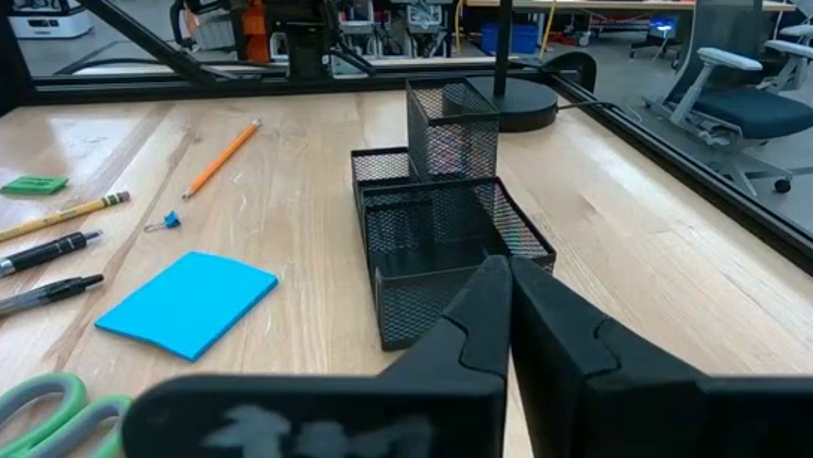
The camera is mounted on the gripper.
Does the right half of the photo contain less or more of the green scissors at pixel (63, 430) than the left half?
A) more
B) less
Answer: B)
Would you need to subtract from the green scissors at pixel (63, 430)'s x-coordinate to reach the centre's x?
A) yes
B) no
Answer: B)
